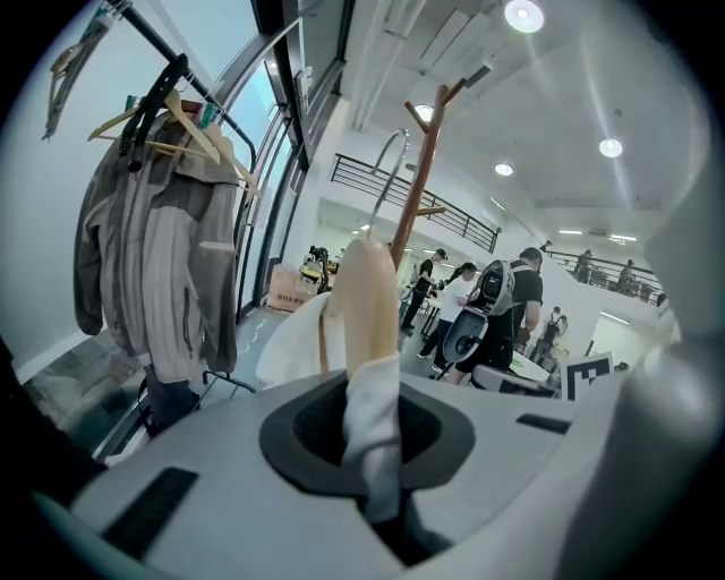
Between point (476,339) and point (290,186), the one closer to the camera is point (476,339).
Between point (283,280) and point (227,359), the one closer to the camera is point (227,359).
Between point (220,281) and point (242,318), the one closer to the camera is point (220,281).
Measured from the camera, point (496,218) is 5.06m away.
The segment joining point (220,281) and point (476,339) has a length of 1.45m.
